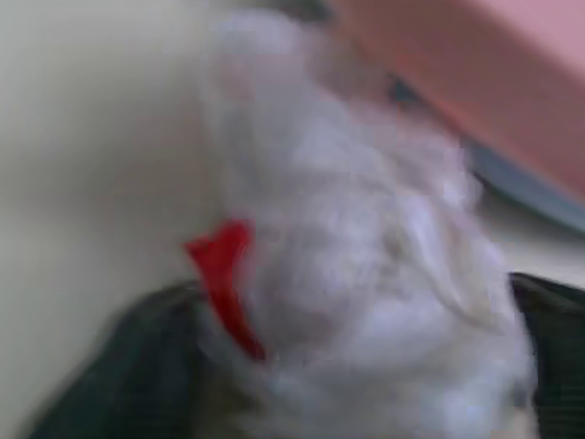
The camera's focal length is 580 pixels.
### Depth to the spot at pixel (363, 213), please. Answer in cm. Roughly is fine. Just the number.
8

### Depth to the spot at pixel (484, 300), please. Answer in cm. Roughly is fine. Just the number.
8

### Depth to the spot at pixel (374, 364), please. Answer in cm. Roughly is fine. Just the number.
7

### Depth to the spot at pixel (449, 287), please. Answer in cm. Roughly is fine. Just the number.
7

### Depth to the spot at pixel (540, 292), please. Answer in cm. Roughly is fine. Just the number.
8

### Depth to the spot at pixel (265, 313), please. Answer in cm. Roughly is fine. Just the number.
8

